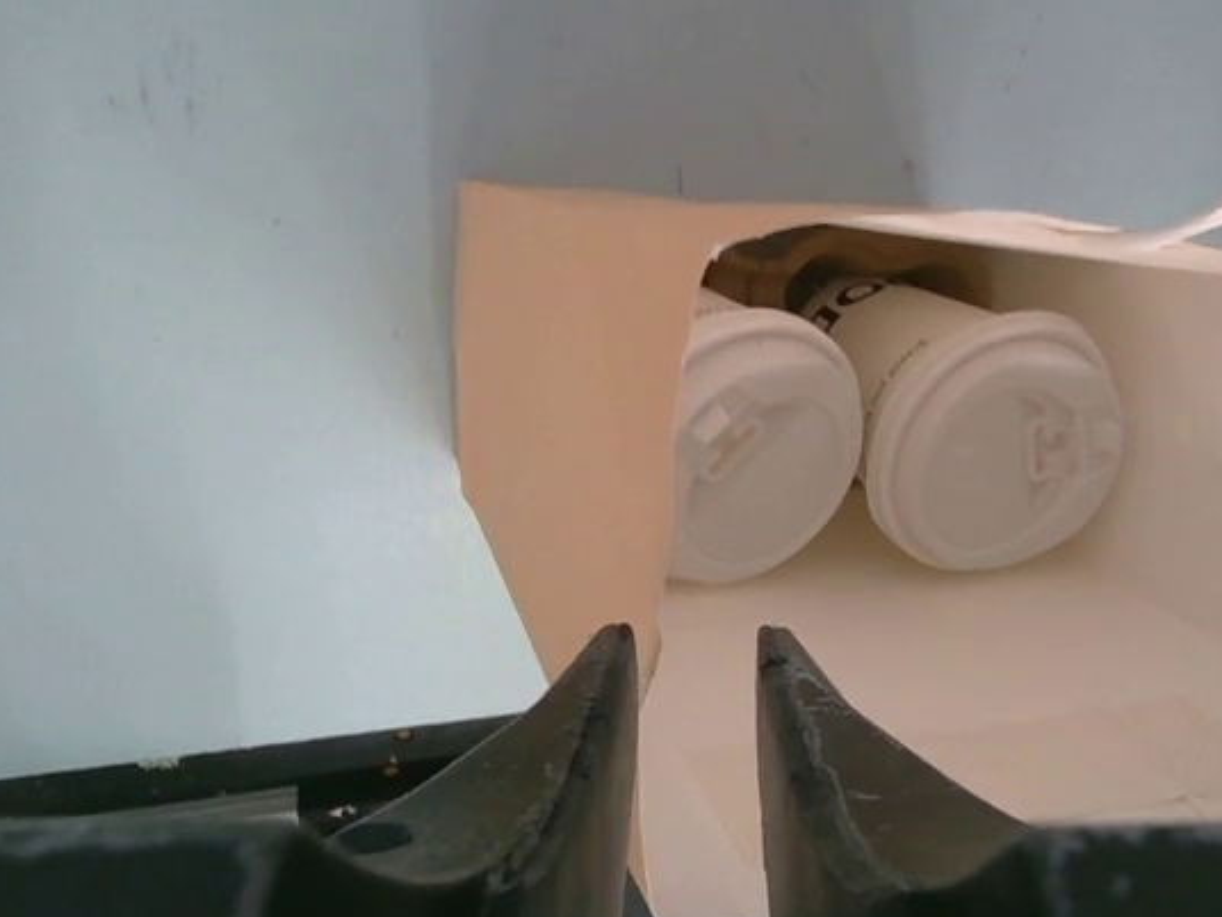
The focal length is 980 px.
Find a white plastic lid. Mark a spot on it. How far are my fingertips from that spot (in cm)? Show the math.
Where the fingertips would meet: at (694, 646), depth ≈ 14.9 cm
White plastic lid: at (769, 393), depth ≈ 28.5 cm
Forward = object depth - fingertip depth = 28.5 - 14.9 = 13.6 cm
Right of the fingertips ≈ 2.0 cm
Down from the fingertips ≈ -5.7 cm
Straight-line distance = sqrt(forward^2 + right^2 + down^2) = sqrt(13.6^2 + 2.0^2 + (-5.7)^2) = 14.9 cm
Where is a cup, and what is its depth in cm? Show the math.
Pixel: (992, 409)
Opposite edges: (940, 295), (1029, 557)
Size in pixels = sqrt((1029 - 940)^2 + (557 - 295)^2) = 277 px
Actual size ≈ 9.4 cm
Distance from the camera = focal length * actual size / size in pixels = 980 * 9.4 / 277 = 33.3 cm
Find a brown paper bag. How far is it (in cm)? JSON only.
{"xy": [1179, 674], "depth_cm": 29.2}
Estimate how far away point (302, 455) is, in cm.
38.3
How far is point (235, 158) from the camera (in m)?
0.339
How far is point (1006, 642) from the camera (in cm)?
30.8
